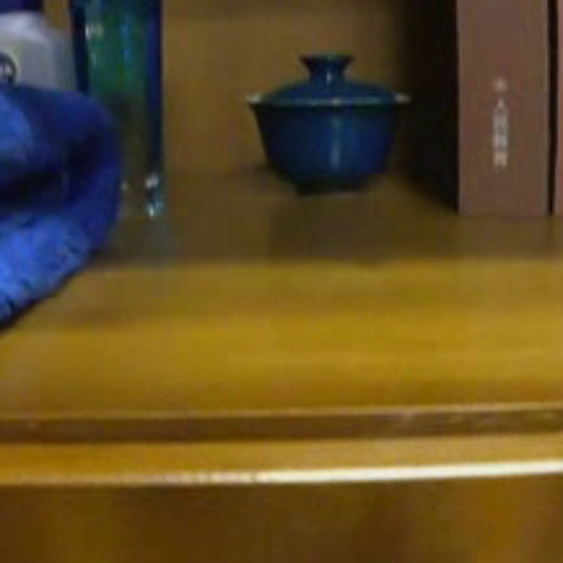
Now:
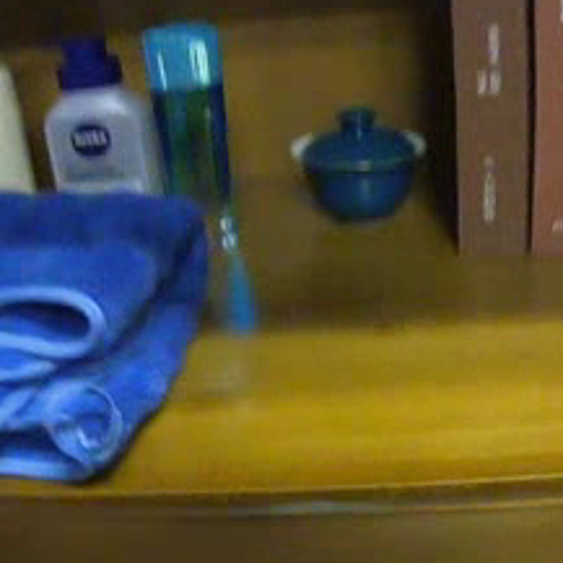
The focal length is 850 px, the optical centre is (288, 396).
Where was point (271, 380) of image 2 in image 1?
[177, 305]
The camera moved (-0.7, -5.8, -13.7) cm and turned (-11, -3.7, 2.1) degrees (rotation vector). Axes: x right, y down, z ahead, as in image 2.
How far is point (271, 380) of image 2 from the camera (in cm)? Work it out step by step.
Match in image 1: (177, 305)
Lens distortion: too large to triangulate
Estimated depth ≈ 34.1 cm
